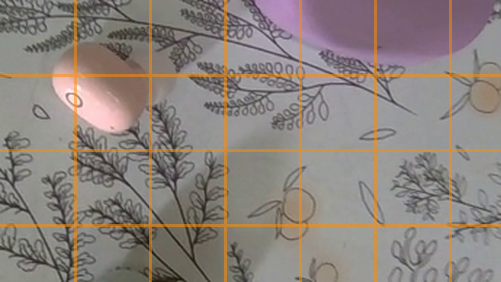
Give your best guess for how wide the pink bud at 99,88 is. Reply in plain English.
I'd estimate 1.6 centimetres.

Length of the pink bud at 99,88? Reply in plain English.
It's 2.3 centimetres long.

